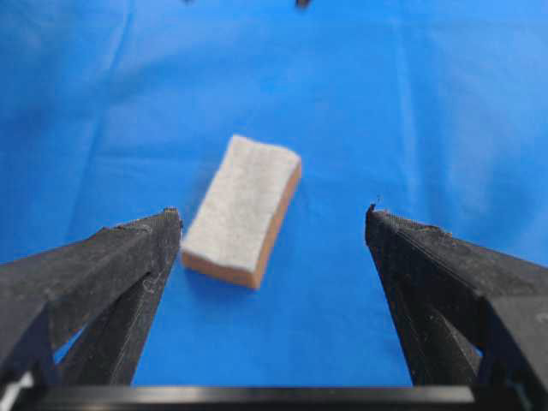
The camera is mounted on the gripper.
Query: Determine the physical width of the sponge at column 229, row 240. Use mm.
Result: 58 mm
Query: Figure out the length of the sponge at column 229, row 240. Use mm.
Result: 107 mm
